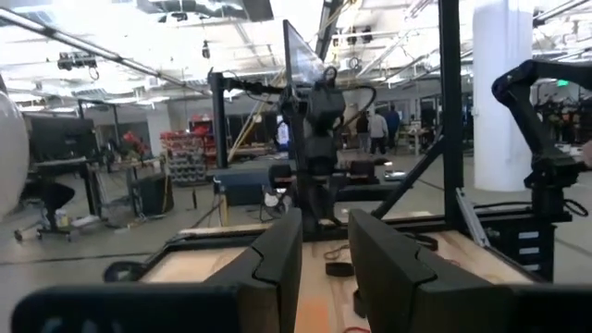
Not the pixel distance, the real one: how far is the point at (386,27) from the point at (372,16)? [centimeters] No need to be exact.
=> 26cm
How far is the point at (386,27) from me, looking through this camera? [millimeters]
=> 4280mm
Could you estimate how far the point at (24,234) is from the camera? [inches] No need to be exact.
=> 128in
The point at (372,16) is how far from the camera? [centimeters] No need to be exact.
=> 422cm
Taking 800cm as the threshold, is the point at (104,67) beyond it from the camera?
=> no
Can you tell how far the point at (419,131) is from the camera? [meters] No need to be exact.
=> 4.32m
